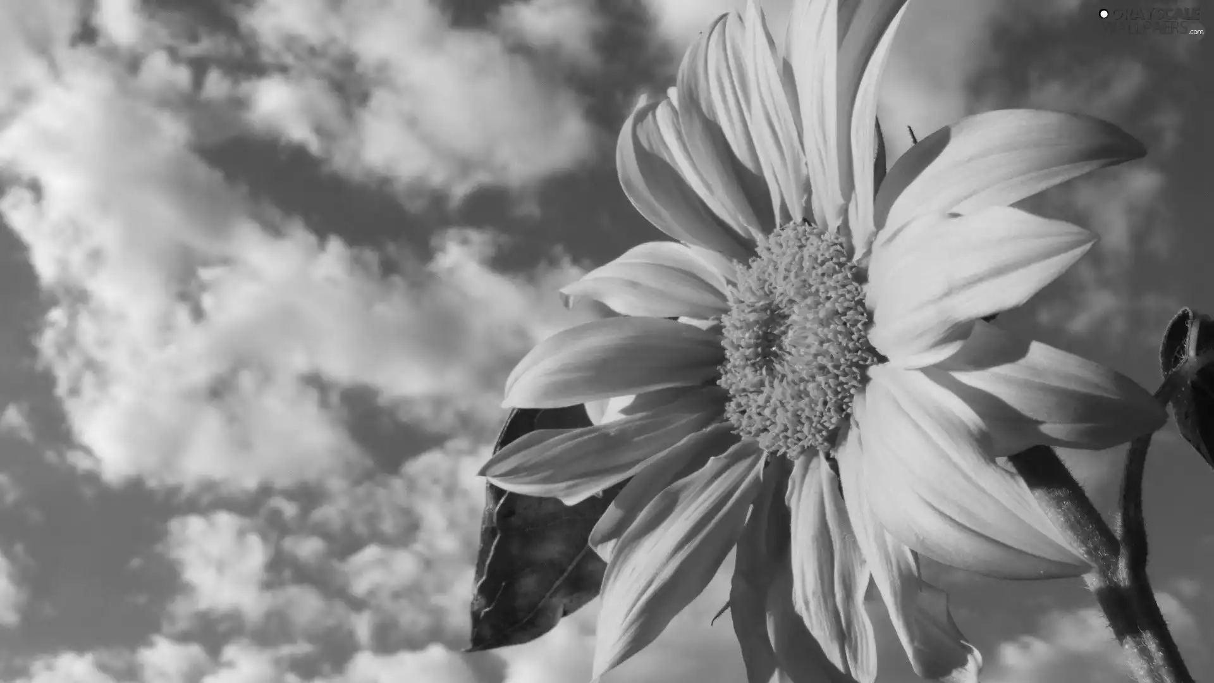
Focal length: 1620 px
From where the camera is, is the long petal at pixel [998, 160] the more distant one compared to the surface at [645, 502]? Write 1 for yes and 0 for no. 0
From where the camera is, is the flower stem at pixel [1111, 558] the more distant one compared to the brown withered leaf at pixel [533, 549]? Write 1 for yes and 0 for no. 0
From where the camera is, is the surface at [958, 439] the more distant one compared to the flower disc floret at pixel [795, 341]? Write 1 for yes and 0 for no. 0
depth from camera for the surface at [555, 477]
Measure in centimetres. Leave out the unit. 36.7
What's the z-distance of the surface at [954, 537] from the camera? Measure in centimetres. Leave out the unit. 31.2
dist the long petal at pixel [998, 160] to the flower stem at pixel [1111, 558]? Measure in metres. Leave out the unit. 0.081
